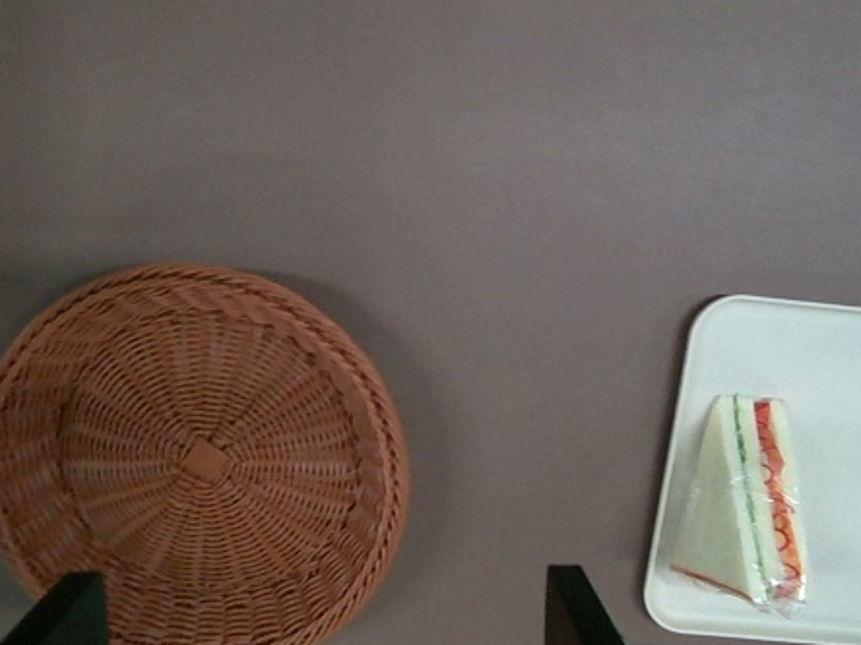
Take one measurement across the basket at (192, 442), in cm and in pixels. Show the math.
True size: about 29.0 cm
Edge pixels: (17, 341), (373, 590)
Apparent size = sqrt((373 - 17)^2 + (590 - 341)^2) = 434 px
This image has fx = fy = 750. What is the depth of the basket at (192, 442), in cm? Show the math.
Depth = focal length * true size / apparent size = 750 * 29.0 / 434 = 50.1 cm
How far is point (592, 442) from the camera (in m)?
0.559
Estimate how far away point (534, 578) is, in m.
0.581
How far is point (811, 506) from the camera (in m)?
0.565
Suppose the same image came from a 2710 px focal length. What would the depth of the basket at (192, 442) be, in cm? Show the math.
Depth = focal length * true size / apparent size = 2710 * 29.0 / 434 = 181.1 cm
